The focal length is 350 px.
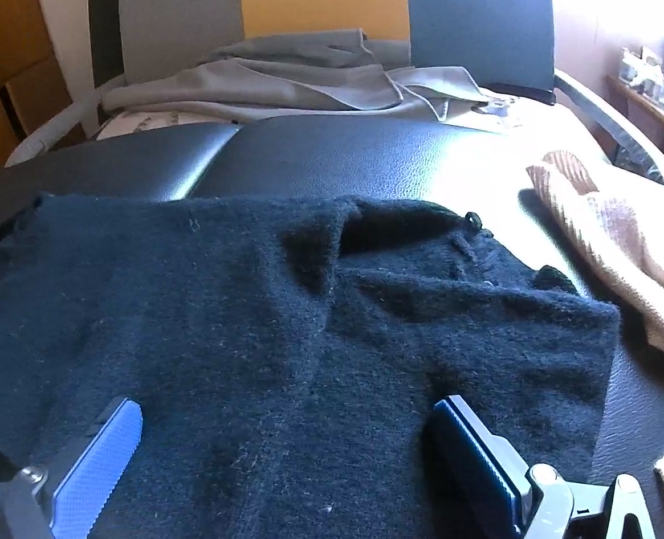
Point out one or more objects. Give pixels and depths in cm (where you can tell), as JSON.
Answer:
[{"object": "black knit sweater", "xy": [275, 329], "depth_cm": 11.0}, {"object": "beige knit garment", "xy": [640, 284]}]

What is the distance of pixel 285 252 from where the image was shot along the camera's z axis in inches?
5.28

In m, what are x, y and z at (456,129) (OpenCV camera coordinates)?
(0.118, -0.130, 0.293)

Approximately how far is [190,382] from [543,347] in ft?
0.394

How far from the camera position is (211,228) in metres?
0.147

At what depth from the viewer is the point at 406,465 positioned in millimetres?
87

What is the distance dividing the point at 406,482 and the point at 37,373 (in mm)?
140

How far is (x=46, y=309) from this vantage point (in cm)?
12.0

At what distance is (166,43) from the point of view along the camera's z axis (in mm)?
688

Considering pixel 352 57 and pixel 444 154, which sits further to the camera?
pixel 352 57

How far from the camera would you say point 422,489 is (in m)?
0.081

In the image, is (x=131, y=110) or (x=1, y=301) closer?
(x=1, y=301)

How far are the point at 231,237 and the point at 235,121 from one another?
49.2 centimetres

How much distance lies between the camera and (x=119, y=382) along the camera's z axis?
9.6cm

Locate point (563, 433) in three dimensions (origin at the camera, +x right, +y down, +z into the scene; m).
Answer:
(0.075, 0.049, 0.084)

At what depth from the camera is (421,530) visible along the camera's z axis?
73 mm

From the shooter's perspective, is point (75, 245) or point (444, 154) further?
point (444, 154)

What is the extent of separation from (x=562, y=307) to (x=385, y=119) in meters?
0.247
